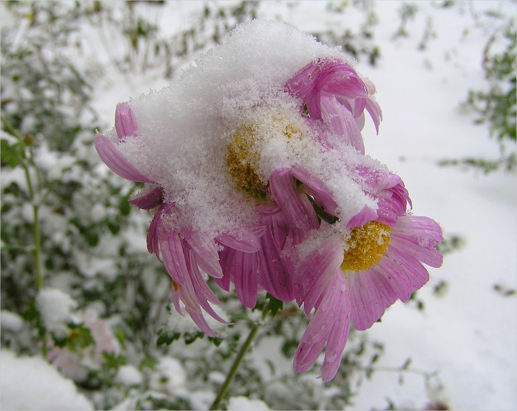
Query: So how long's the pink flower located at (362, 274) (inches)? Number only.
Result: 2.6
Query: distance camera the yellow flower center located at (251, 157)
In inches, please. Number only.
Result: 6.8
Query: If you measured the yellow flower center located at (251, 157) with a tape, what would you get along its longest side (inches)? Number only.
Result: 1.0
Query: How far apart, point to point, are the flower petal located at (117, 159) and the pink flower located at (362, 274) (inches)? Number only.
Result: 3.7
